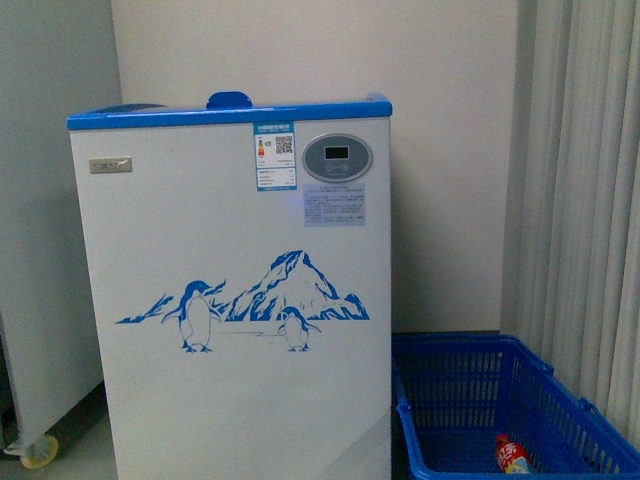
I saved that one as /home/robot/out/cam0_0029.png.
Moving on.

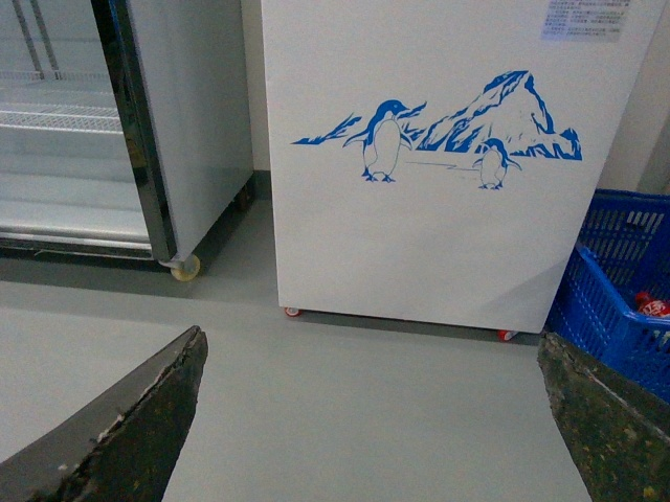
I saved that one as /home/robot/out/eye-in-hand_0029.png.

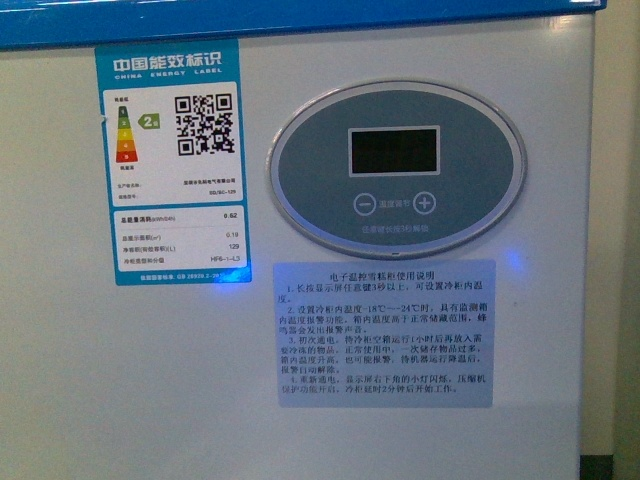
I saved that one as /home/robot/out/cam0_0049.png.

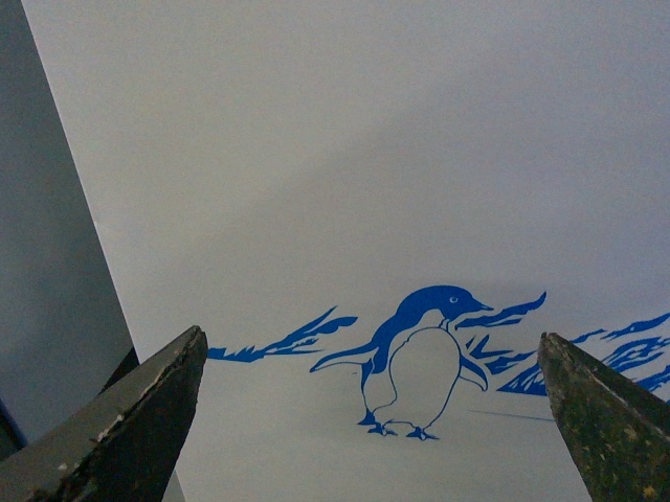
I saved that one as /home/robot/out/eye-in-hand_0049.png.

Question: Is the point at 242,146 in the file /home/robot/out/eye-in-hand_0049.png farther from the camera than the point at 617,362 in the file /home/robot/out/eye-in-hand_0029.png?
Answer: no

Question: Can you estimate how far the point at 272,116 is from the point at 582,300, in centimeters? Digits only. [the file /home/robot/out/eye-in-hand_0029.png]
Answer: 60.9

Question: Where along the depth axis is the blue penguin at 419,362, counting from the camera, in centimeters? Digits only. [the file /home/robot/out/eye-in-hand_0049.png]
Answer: 24.3

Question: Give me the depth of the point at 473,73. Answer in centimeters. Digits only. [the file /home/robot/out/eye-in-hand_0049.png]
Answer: 17.1

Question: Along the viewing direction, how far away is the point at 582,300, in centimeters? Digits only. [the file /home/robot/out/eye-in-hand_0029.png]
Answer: 72.4

